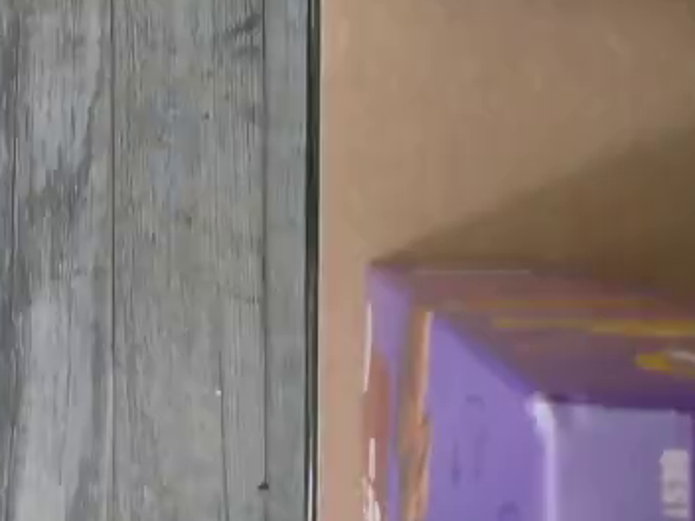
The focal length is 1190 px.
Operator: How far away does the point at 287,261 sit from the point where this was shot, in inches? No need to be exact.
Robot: ~15in
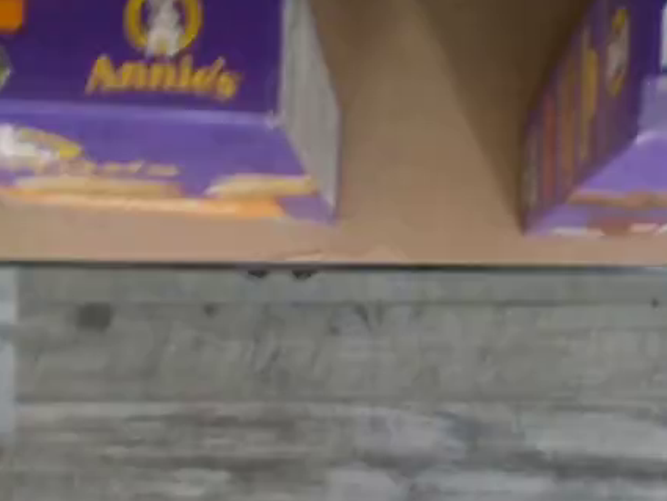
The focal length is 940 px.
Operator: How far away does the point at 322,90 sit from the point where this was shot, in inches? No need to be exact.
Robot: ~12in
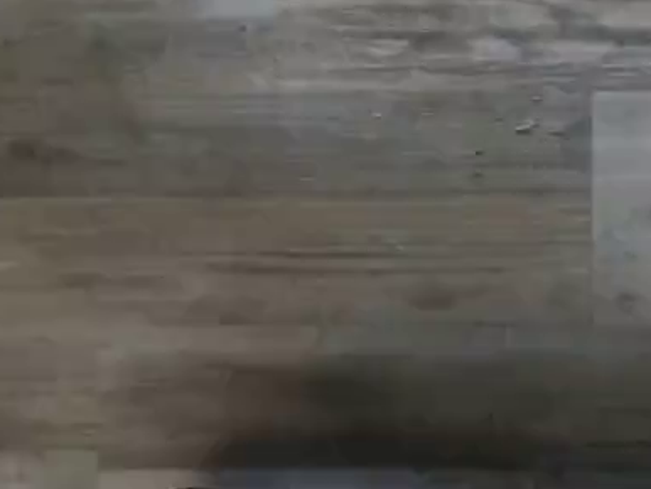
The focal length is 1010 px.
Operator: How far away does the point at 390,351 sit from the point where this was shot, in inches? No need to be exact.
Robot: ~31in
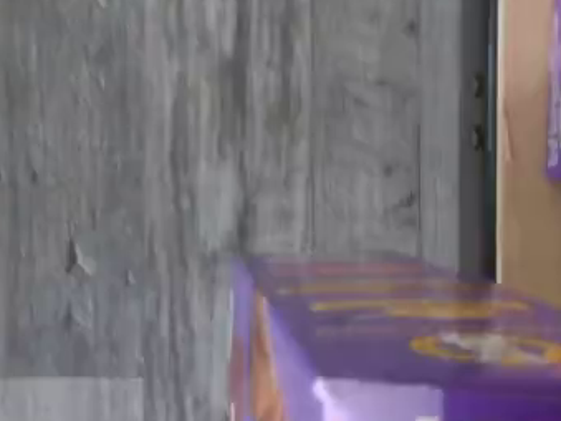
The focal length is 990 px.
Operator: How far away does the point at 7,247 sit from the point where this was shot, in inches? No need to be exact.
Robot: ~17in
